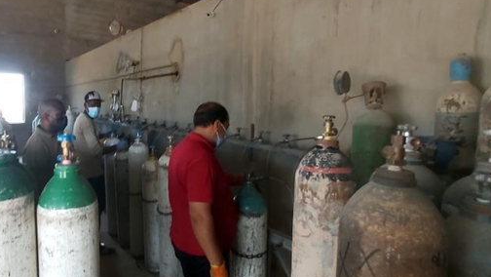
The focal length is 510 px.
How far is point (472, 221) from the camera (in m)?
1.62
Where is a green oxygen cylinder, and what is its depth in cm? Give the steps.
Position in the image: (370, 133)
Edge pixels: (360, 186), (379, 81)
Apparent size = √((379 - 360)² + (186 - 81)²) = 107 px
Physical size ≈ 56.1 cm
Depth = focal length · physical size / apparent size = 510 · 56.1 / 107 = 267.4 cm
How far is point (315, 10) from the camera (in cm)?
356.7
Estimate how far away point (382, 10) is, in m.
3.04
